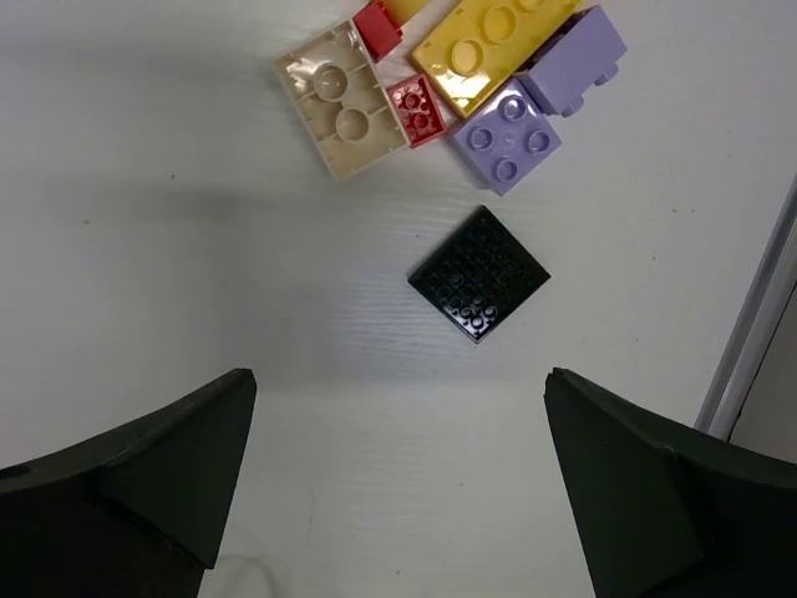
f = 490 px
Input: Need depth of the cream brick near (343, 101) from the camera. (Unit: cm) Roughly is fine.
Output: 17 centimeters.
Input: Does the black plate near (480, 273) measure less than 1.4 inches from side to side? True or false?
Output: False.
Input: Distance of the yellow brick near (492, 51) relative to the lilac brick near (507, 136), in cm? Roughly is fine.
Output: 3 centimeters.
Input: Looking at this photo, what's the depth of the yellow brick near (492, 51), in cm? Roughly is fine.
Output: 18 centimeters.
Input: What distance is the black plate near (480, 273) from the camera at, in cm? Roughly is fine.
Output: 22 centimeters.
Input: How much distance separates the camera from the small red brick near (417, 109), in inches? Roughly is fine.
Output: 7 inches.
